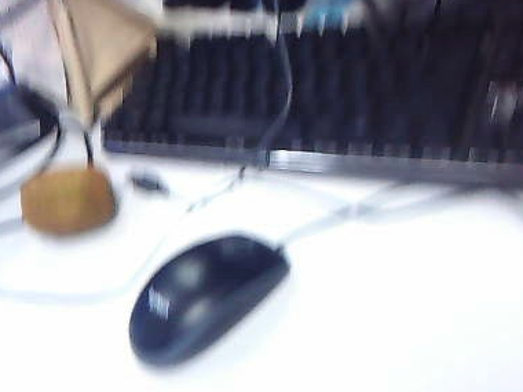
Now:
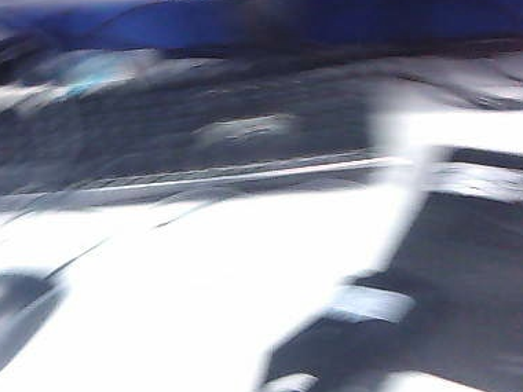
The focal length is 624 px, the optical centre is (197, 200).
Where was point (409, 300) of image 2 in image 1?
out of view
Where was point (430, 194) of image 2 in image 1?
out of view
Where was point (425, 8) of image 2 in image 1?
out of view
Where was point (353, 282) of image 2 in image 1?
out of view
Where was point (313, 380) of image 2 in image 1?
out of view
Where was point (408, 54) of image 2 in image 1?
out of view
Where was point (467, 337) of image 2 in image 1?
out of view
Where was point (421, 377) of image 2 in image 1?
out of view
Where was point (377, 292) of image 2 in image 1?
out of view
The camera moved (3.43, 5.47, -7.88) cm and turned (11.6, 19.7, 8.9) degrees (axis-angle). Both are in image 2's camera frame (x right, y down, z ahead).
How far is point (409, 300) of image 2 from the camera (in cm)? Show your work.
In image 1: out of view, so can't triangulate
Estimated depth ~ 32.9 cm
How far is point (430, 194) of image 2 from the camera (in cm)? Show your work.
In image 1: out of view, so can't triangulate
Estimated depth ~ 44.6 cm
